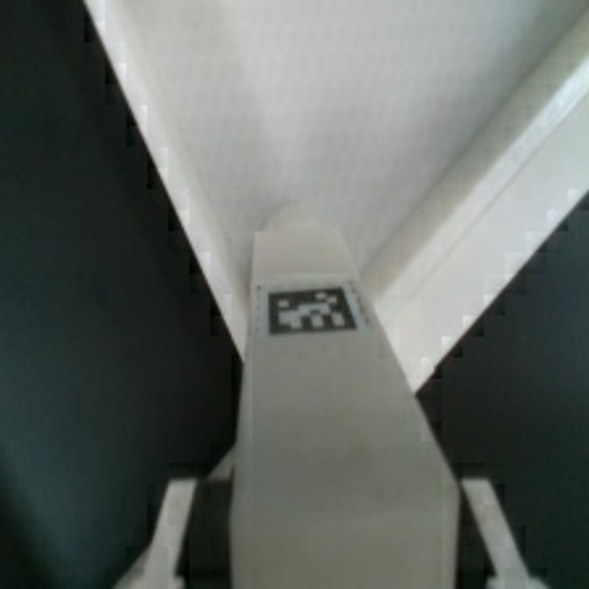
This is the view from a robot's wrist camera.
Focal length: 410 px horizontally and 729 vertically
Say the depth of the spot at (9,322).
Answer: Approximately 17.7 centimetres.
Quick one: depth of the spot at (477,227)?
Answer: Approximately 16.4 centimetres.
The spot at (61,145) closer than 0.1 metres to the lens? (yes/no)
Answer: No.
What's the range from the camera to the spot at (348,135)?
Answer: Approximately 17.7 centimetres.
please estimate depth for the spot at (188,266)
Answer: Approximately 18.2 centimetres.
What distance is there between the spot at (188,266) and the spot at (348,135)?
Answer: Approximately 7.7 centimetres.
